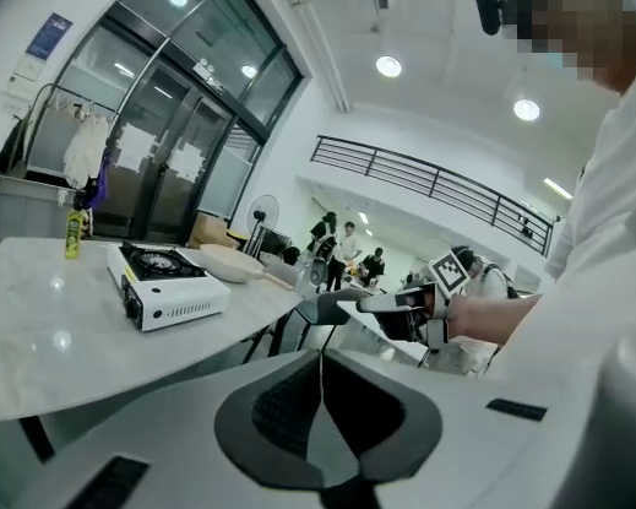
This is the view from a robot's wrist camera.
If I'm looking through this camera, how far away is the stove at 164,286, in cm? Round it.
36
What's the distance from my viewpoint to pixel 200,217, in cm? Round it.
275
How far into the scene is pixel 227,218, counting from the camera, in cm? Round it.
357
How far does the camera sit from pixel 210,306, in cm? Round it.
45
